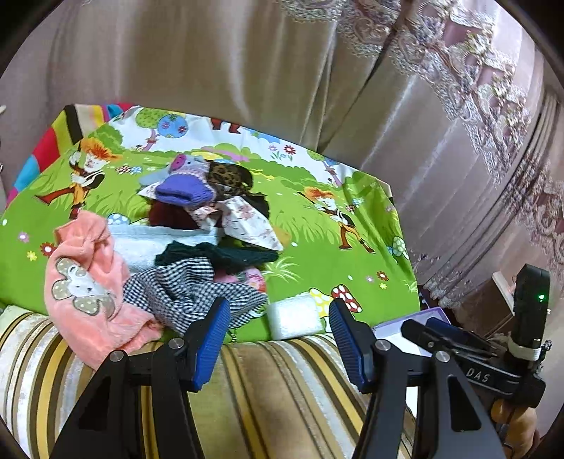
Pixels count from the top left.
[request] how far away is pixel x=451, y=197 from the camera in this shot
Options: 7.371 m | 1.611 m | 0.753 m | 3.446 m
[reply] 0.753 m
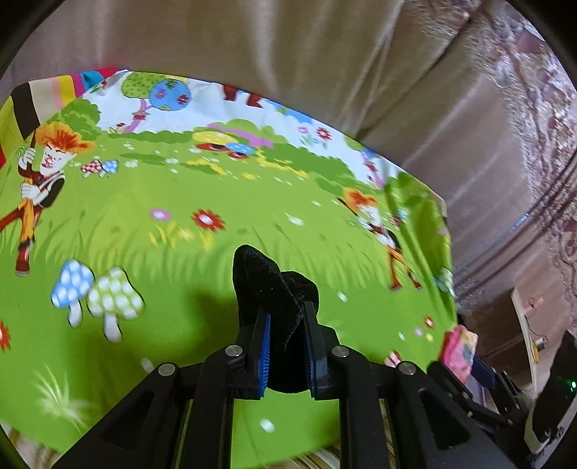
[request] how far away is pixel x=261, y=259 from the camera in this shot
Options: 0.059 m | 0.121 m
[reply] 0.121 m
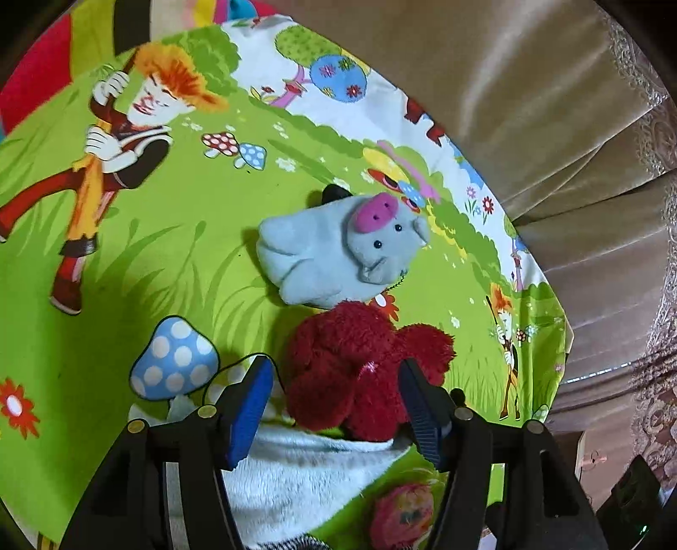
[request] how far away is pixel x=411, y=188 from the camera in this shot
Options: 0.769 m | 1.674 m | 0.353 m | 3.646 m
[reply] 0.353 m
